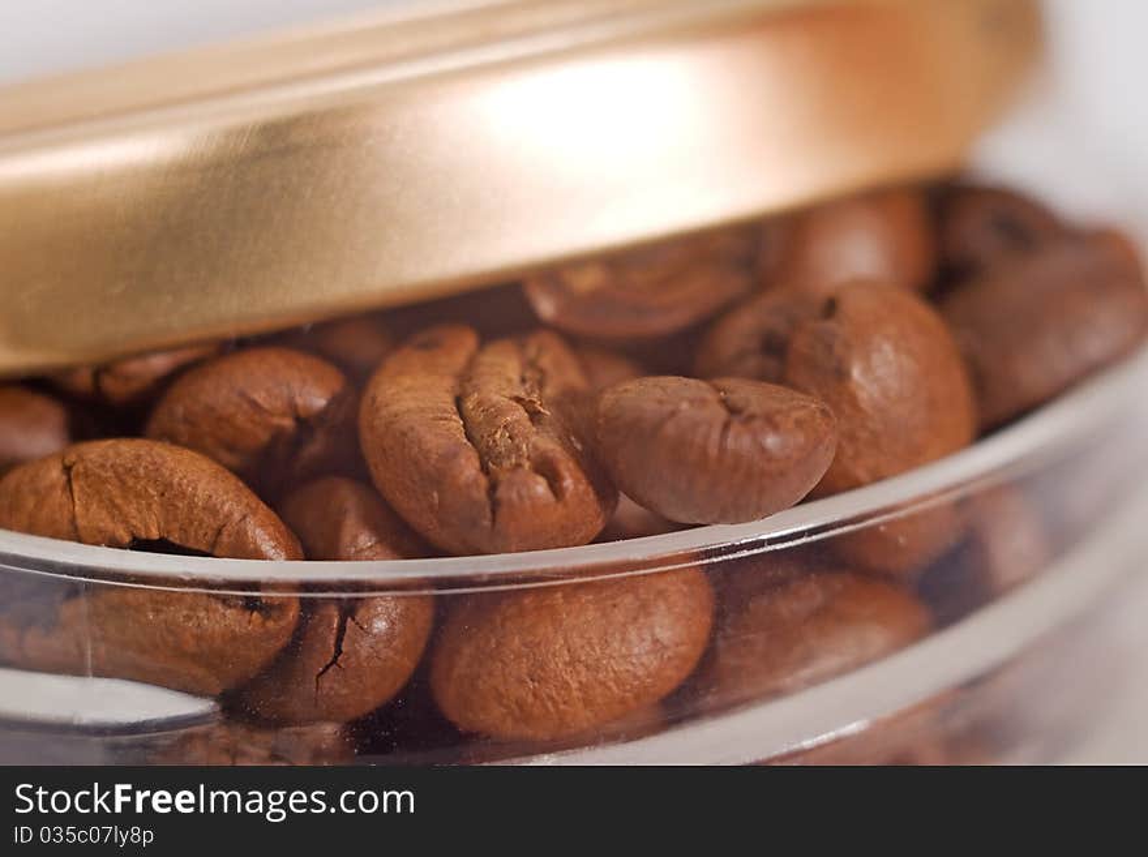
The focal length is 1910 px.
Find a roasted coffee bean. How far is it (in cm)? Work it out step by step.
Location: (885, 408)
Edges: (864, 283), (913, 570)
Size in pixels = √((913 - 864)² + (570 - 283)²) = 291 px
Actual size ≈ 1.1 cm
Depth = focal length × actual size / size in pixels = 1910 × 1.1 / 291 = 7.2 cm
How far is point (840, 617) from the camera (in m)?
0.07
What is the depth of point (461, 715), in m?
0.07
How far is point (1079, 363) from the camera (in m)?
0.08
